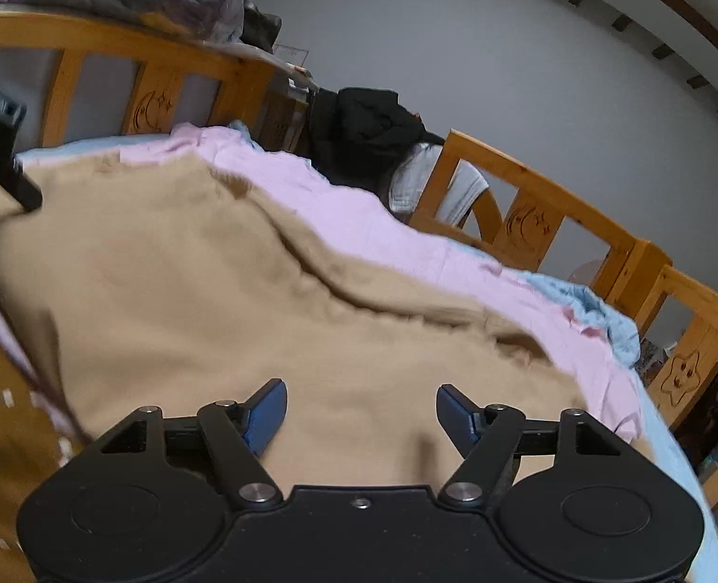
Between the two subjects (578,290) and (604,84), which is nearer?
(578,290)

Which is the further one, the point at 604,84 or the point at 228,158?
the point at 604,84

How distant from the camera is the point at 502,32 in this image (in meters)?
1.754

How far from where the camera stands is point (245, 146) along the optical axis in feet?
2.266

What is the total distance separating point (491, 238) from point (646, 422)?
81.6 cm

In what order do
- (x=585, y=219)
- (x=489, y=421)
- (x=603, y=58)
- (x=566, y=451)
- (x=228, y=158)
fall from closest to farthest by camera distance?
(x=566, y=451) < (x=489, y=421) < (x=228, y=158) < (x=585, y=219) < (x=603, y=58)

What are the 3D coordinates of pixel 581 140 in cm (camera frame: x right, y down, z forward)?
(143.4, -100.1, 180.7)

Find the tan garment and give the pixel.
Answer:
(245, 291)

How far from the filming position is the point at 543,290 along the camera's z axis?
648 mm

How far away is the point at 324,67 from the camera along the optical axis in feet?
7.135

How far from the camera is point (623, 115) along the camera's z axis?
164.4 centimetres

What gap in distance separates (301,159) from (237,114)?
244 mm

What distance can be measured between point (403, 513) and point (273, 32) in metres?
1.000

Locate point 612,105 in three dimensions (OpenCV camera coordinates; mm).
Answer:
(1684, -1276, 1651)

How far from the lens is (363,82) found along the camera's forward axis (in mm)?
2135

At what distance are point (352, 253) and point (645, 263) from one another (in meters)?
0.639

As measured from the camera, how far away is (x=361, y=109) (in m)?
0.965

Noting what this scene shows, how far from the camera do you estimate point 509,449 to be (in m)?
0.071
